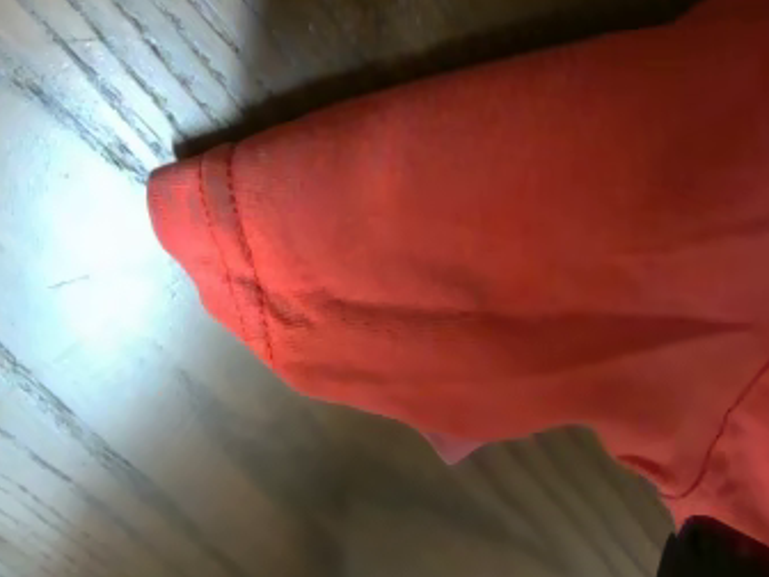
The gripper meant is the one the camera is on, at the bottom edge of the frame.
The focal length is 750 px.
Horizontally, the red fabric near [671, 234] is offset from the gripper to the right.
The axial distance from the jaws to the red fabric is 3 inches.
